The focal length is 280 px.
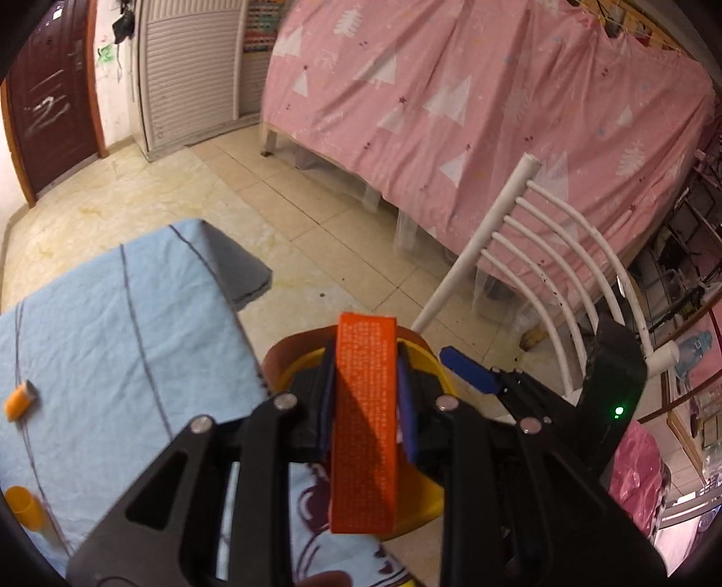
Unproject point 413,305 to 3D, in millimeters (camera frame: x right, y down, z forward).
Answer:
(210, 86, 1199)

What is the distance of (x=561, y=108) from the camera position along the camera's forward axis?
695 mm

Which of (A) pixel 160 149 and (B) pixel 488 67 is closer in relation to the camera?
(B) pixel 488 67

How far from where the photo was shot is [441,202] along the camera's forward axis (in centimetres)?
107.7

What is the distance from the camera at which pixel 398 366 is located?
10.5cm

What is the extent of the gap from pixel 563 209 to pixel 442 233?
84.7 cm

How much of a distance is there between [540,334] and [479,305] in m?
0.344

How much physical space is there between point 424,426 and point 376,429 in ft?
0.088

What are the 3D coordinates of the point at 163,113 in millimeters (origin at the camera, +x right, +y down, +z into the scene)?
(-1348, -1146, 1208)

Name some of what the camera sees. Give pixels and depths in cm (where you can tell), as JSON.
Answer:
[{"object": "blue-covered table", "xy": [117, 325]}, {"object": "yellow bin", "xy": [423, 501]}, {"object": "long orange box", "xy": [363, 424], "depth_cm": 9.4}]

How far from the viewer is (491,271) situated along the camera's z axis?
1.078m

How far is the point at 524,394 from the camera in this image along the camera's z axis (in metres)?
0.170

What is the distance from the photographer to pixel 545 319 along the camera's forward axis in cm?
36.1

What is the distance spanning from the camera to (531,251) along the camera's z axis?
95.9 cm

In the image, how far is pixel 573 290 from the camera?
869 millimetres

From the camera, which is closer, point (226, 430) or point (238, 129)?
point (226, 430)

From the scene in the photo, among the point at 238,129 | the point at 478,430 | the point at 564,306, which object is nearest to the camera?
the point at 478,430

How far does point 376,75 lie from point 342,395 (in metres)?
1.304
